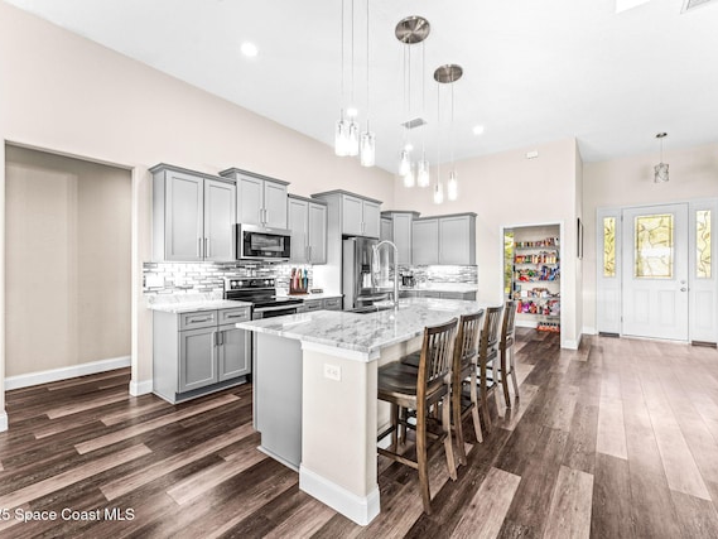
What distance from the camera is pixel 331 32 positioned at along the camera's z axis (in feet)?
10.1

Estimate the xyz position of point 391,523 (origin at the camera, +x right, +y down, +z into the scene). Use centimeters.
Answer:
(17, 132, 177)

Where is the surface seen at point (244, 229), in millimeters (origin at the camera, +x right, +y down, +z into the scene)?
(-1350, -476, 4066)

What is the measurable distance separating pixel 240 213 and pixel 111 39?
6.40 feet

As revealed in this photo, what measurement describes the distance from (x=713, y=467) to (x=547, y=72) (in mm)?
3741

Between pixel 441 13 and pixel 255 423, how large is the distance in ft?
11.6

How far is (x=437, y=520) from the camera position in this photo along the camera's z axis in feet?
5.84

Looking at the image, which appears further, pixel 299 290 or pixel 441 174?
pixel 441 174

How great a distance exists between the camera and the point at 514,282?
7456 mm

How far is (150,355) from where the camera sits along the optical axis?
367cm

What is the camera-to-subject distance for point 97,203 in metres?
4.37

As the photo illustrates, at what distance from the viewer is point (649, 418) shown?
2958 millimetres

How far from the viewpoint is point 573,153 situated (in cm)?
540

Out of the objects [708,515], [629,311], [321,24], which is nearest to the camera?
[708,515]

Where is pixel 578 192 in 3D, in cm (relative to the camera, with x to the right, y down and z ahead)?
(388, -136, 594)

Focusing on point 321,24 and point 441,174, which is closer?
point 321,24

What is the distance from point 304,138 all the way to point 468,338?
14.3 ft

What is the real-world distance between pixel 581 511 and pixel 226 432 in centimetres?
245

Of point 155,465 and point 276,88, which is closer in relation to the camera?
point 155,465

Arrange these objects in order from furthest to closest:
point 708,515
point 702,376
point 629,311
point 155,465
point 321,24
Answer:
point 629,311 > point 702,376 > point 321,24 > point 155,465 > point 708,515

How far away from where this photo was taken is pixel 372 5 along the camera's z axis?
9.00 feet

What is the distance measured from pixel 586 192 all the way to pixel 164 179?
726 cm

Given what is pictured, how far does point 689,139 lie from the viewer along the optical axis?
5.43m
